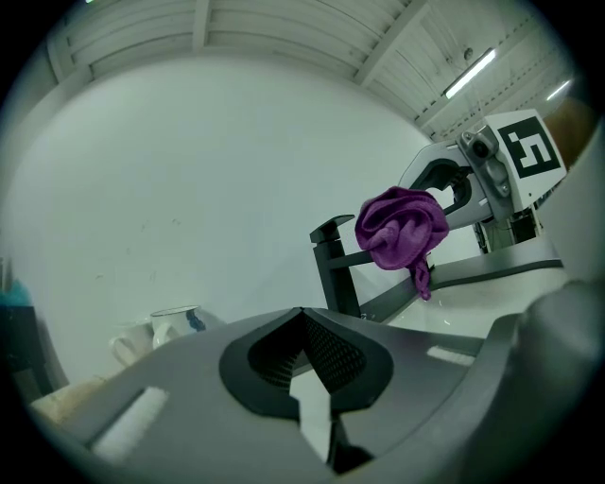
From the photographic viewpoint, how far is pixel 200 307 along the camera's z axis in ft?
0.65

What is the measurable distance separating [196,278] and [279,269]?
152mm

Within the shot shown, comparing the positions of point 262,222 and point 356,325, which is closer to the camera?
point 356,325

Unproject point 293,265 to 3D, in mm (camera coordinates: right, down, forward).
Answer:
(-20, 50, 280)

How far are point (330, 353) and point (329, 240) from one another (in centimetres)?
19.0

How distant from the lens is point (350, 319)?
8.5cm

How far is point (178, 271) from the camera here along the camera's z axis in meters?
0.20

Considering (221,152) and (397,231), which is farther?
(221,152)

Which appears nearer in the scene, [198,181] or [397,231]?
[397,231]

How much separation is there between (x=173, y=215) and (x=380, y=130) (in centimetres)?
108.0

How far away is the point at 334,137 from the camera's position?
0.46 m

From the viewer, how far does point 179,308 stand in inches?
6.94

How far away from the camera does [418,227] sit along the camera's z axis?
10.2 centimetres

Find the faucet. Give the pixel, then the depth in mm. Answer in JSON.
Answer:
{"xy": [332, 266], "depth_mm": 230}

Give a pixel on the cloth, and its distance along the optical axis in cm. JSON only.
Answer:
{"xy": [403, 228], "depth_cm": 11.0}

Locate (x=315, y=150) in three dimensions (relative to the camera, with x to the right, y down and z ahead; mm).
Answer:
(37, -278, 400)

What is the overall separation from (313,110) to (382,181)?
16.66 inches

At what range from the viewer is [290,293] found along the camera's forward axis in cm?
26.2

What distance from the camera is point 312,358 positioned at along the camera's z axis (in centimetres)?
8.9
